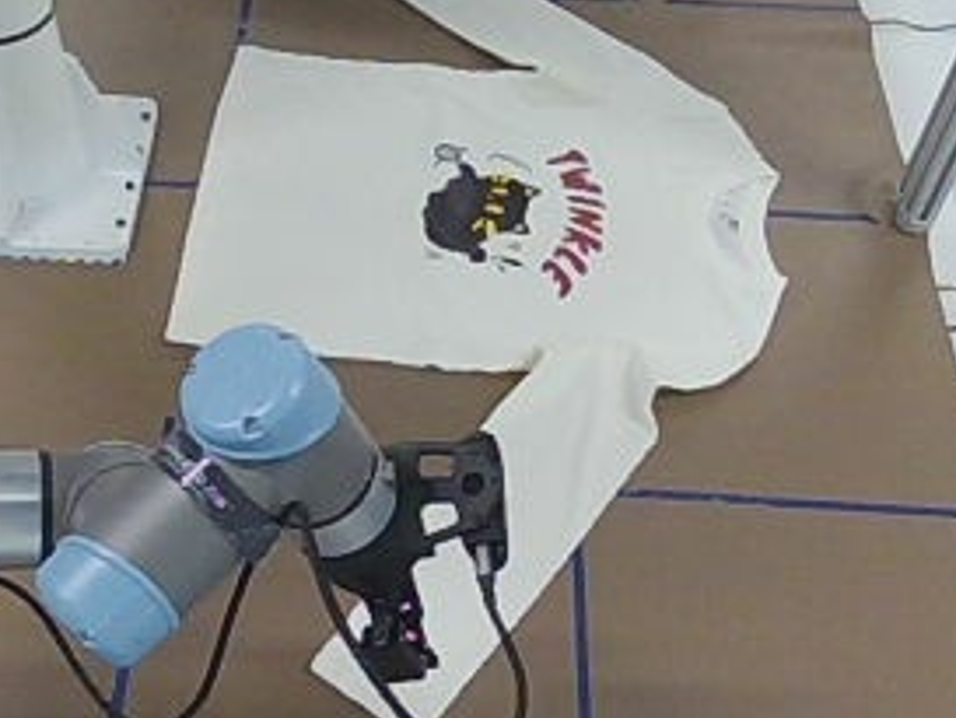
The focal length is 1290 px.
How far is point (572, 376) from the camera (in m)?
1.310
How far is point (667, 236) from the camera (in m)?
1.435
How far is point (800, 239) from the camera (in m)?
1.442
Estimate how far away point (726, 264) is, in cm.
140.8
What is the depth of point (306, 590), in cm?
117.1
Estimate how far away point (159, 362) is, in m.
1.329
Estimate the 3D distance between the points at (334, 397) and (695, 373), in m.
0.732
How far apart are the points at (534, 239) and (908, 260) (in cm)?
40.9
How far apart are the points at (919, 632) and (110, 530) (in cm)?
80.3
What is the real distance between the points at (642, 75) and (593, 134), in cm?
13.2
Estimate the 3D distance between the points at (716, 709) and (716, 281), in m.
0.513
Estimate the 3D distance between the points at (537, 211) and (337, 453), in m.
0.856
